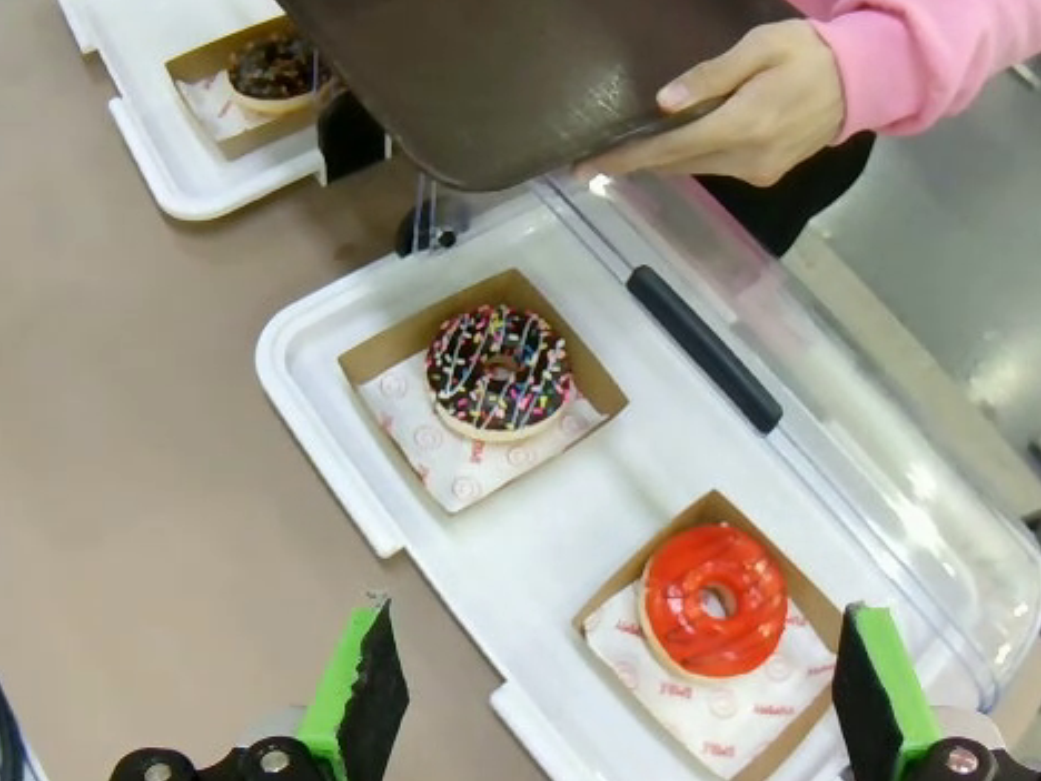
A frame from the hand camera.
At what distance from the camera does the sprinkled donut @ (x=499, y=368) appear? 0.503 metres
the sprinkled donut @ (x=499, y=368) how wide 0.089 metres
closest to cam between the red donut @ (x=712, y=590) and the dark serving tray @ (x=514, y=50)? The dark serving tray
